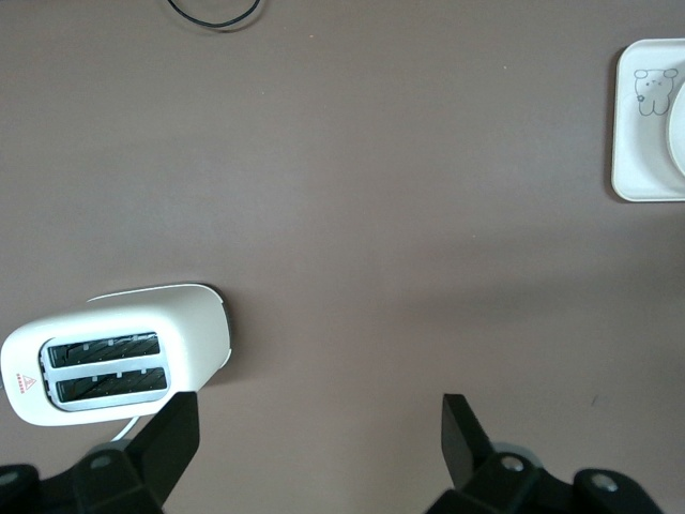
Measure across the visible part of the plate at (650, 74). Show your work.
Real size ≈ 22.1 cm
Edges: (648, 40), (648, 200)
Size in the image = 200 - 40 = 160 px
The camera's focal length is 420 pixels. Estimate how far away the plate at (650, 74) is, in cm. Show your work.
Depth = focal length · real size / size in the image = 420 · 22.1 / 160 = 58.0 cm
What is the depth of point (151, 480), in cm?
11.8
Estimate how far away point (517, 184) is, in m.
0.597
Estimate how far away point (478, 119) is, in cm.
58.9
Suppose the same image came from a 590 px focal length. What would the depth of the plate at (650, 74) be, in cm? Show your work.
Depth = focal length · real size / size in the image = 590 · 22.1 / 160 = 81.5 cm
